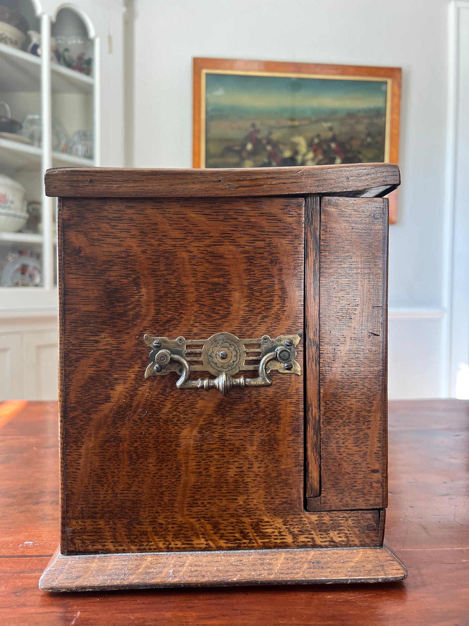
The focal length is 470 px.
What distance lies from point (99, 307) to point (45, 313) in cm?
178

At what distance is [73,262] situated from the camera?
17.1 inches

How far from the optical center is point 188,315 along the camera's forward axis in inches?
17.3

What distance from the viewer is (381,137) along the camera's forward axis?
8.98 ft

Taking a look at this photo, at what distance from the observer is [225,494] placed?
17.5 inches

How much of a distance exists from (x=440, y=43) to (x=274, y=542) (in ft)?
10.5

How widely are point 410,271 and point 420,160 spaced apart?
67 cm

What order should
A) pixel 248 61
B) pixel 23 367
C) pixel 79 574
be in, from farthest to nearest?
pixel 248 61 > pixel 23 367 > pixel 79 574

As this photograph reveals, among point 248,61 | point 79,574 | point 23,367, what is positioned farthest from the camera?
point 248,61

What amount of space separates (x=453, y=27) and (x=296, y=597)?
10.8ft

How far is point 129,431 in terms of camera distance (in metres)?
0.44

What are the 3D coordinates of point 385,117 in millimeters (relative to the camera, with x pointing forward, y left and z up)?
(2730, -877, 1133)

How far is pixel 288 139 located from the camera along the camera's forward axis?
2668mm

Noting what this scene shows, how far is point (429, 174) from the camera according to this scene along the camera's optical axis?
2.84 metres

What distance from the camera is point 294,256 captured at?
1.46 ft

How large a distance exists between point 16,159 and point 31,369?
3.01 feet

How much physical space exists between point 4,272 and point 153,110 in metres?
1.23

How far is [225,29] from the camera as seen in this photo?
2.60m

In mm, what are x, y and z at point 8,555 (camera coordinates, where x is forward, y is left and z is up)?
(463, 222, -239)

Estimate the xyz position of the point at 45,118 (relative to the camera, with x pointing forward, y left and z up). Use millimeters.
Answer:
(2070, 833, 855)

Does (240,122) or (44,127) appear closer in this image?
(44,127)

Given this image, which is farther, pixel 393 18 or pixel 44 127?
pixel 393 18

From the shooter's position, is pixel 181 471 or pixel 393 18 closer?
pixel 181 471
